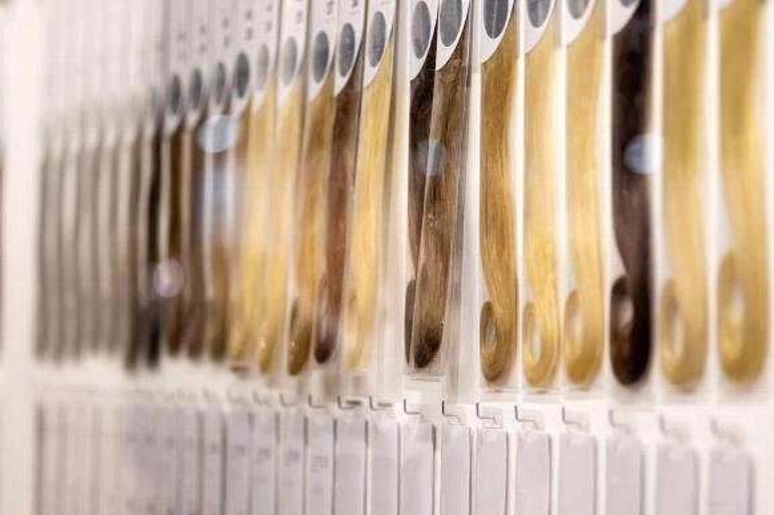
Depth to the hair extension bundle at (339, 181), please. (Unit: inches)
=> The depth of the hair extension bundle at (339, 181) is 49.5 inches.
